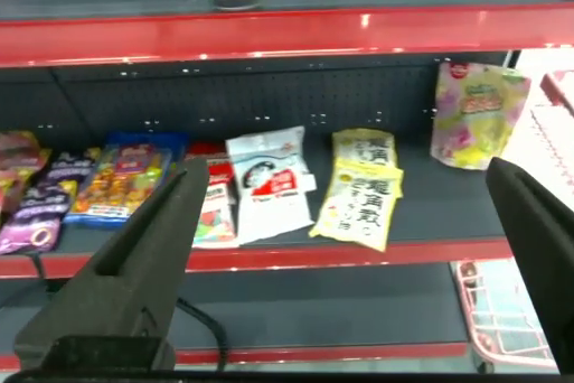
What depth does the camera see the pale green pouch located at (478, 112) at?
About 0.718 metres from the camera.
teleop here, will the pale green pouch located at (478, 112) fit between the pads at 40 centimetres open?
yes
